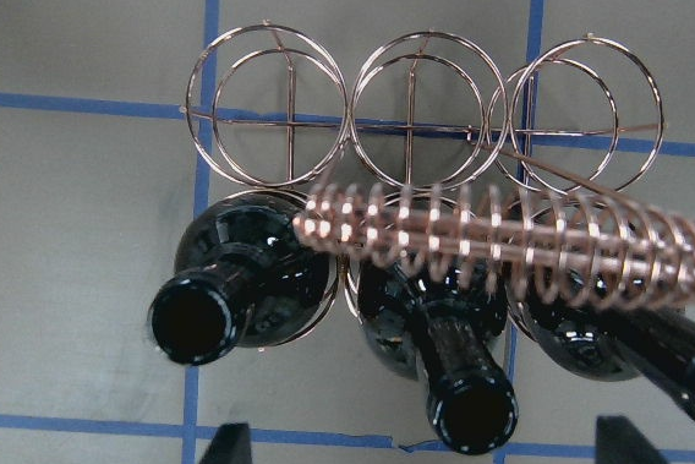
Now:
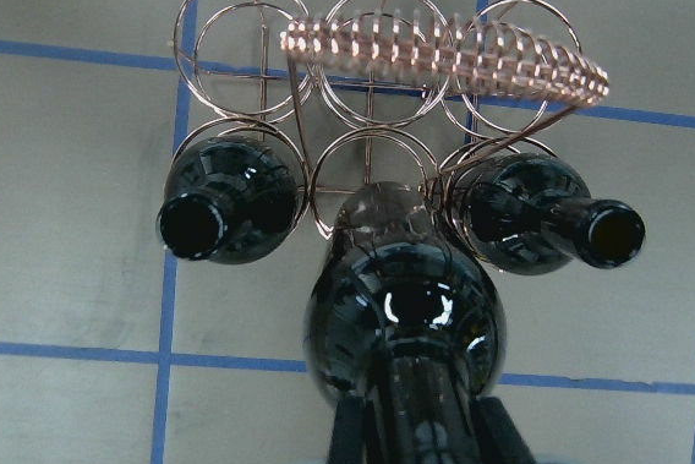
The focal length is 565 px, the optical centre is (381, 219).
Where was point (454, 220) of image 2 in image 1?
[510, 297]
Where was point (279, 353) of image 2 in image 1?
[313, 425]
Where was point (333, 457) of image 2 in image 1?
on the gripper
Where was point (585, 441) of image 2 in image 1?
out of view
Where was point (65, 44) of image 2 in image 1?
[75, 95]
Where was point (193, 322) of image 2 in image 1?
[220, 393]
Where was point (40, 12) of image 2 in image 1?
[48, 62]
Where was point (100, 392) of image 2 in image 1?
out of view
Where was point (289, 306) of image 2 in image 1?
[323, 374]
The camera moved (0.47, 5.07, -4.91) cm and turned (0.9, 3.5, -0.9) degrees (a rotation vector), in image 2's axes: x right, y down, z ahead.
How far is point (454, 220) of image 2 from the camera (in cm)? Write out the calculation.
Same point in image 1: (510, 297)
Lens distortion: small
Without the rotation = (510, 297) rotated by (-0.9, -3.5, 0.9) degrees = (473, 307)
Parallax in y = 307 - 220 = 87 px
Pixels from centre = 307 - 219 = 88 px
Depth = (focal length * move down - pixels from centre * move ahead) / parallax = (565 * 5.07 - 88 * (-4.91)) / 87 = (2864.55 - (-432.08)) / 87 = 3296.63 / 87 = 37.9 cm
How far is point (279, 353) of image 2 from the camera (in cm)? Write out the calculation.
Same point in image 1: (313, 425)
Lens distortion: small
Without the rotation = (313, 425) rotated by (-0.9, -3.5, 0.9) degrees = (274, 436)
Parallax in y = 436 - 353 = 83 px
Pixels from centre = 436 - 219 = 217 px
Depth = (focal length * move down - pixels from centre * move ahead) / parallax = (565 * 5.07 - 217 * (-4.91)) / 83 = (2864.55 - (-1065.47)) / 83 = 3930.02 / 83 = 47.3 cm
